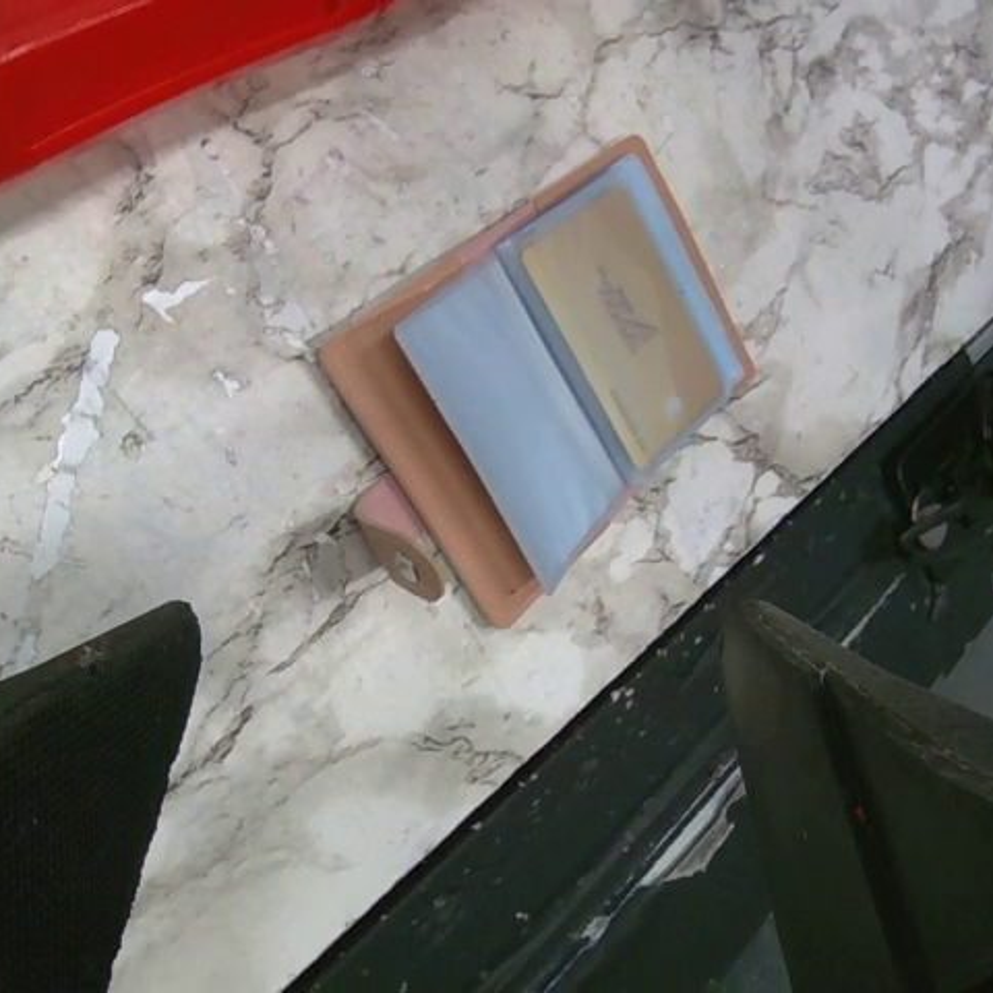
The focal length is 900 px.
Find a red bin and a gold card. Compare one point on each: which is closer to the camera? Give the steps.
Red bin: at (27, 73), depth ≈ 17.4 cm
Gold card: at (600, 274), depth ≈ 30.6 cm
Compare the depths: 17.4 < 30.6
Closer: red bin
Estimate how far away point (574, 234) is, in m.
0.30
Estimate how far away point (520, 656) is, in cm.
29.4
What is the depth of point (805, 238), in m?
0.40
